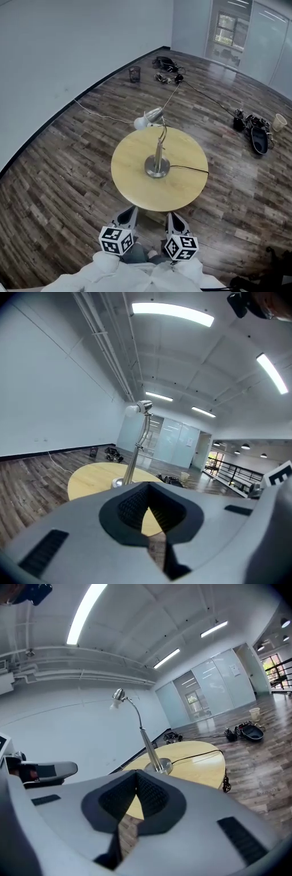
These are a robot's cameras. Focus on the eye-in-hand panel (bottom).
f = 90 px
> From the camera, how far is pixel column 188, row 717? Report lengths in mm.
4169 mm
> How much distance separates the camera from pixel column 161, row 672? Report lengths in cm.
413 cm
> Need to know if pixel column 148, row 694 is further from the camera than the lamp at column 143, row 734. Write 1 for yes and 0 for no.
1
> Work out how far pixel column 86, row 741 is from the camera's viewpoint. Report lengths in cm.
184 cm
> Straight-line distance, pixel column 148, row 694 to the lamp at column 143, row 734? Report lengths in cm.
455 cm
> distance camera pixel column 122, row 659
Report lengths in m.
2.84 m
